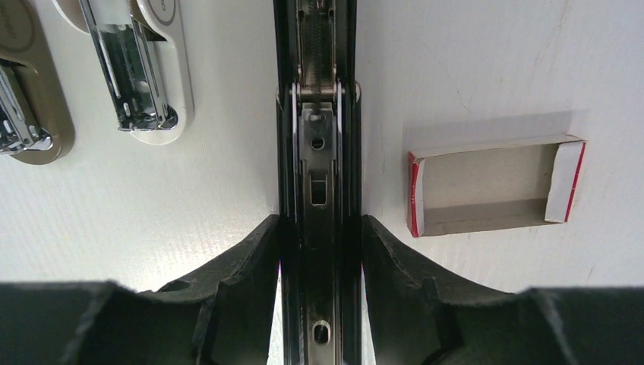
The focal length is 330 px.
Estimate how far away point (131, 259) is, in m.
0.161
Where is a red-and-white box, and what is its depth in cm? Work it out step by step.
Location: (488, 185)
Opposite edges: (409, 194), (578, 177)
Size in pixels = sqrt((578 - 409)^2 + (194 - 177)^2) = 170 px
True size: about 6.9 cm
Distance = focal length * true size / size in pixels = 330 * 6.9 / 170 = 13.4 cm
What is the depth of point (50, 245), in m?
0.158
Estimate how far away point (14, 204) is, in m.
0.148
